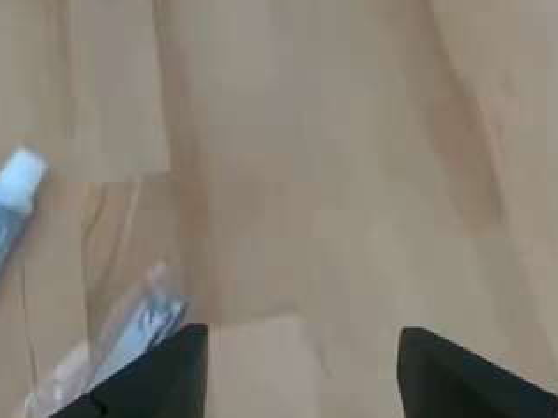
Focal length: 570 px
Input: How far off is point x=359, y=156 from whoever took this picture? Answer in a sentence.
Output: Point x=359, y=156 lies at roughly 261mm from the camera.
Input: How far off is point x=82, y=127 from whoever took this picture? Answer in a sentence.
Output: Point x=82, y=127 lies at roughly 286mm from the camera.
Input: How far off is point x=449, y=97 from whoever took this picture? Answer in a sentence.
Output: Point x=449, y=97 lies at roughly 268mm from the camera.
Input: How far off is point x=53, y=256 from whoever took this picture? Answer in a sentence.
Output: Point x=53, y=256 lies at roughly 260mm from the camera.
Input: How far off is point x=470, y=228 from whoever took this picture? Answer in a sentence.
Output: Point x=470, y=228 lies at roughly 242mm from the camera.
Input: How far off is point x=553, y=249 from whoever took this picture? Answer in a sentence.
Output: Point x=553, y=249 lies at roughly 235mm from the camera.
